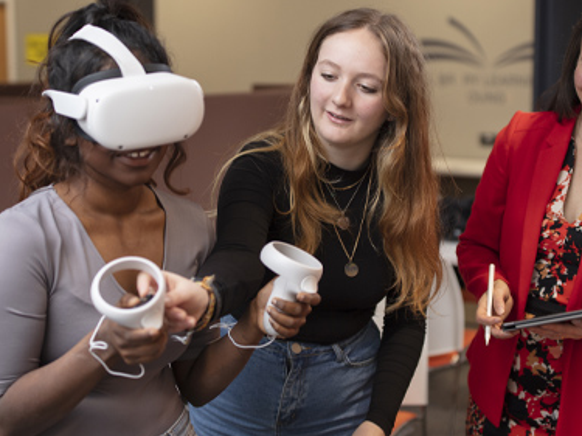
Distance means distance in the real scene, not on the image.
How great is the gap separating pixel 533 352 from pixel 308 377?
1.57ft

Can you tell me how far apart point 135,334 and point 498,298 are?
0.83 metres

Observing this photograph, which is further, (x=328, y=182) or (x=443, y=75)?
(x=443, y=75)

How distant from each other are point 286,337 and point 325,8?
831 centimetres

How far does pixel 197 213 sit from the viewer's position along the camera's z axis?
49.3 inches

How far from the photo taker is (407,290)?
149cm

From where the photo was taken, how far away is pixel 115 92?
3.38 ft

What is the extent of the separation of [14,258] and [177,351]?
9.9 inches

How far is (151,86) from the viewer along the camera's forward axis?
3.48 ft

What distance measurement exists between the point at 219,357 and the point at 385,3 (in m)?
7.99

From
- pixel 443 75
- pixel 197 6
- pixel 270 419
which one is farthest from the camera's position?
pixel 197 6

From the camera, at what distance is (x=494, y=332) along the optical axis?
158 centimetres

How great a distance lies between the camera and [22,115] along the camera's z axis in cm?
374

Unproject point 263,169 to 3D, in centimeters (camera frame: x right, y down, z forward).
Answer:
(-4, -8, 143)

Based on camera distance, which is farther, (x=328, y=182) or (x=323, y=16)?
(x=323, y=16)

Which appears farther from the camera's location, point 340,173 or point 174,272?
point 340,173

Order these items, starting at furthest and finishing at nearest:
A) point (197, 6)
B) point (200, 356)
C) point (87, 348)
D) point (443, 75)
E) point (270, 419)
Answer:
1. point (197, 6)
2. point (443, 75)
3. point (270, 419)
4. point (200, 356)
5. point (87, 348)

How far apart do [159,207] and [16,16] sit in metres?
11.1

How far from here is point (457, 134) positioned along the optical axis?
8712 mm

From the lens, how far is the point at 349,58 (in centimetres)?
139

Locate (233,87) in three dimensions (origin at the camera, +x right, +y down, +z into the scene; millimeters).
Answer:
(-635, -1447, 10098)

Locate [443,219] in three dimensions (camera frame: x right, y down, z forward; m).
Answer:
(0.29, 0.00, 1.73)

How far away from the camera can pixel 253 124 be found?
209 inches
